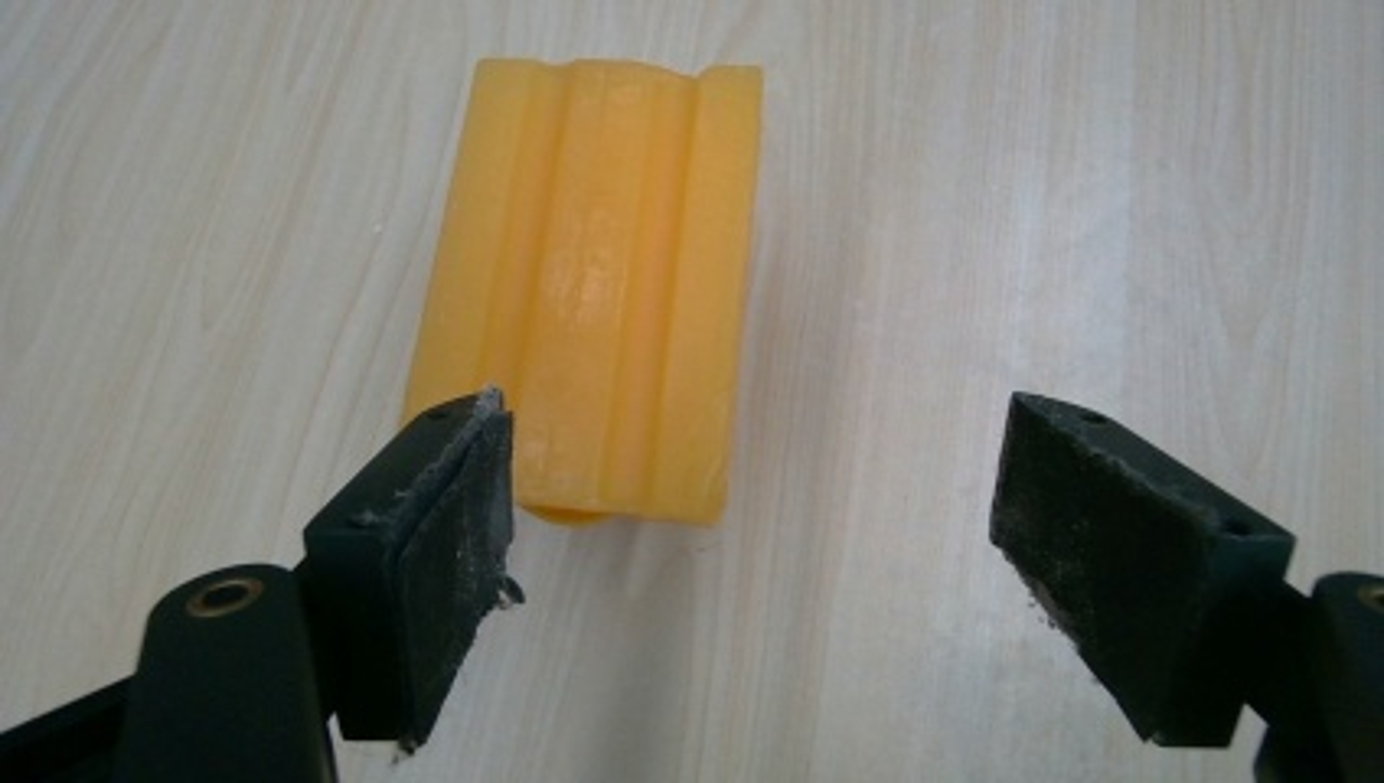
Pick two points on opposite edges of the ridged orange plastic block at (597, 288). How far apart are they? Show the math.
Real span ≈ 6.9 cm
Endpoints: (435, 273), (743, 302)
Span in pixels = √((743 - 435)² + (302 - 273)²) = 309 px
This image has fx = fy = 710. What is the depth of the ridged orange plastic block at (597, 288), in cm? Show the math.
Depth = focal length · real span / span in pixels = 710 · 6.9 / 309 = 15.9 cm
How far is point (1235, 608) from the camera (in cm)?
6.5
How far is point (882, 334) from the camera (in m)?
0.24
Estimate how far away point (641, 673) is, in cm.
21.4
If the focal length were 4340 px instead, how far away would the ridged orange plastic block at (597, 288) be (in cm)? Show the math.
Depth = focal length · real span / span in pixels = 4340 · 6.9 / 309 = 96.9 cm
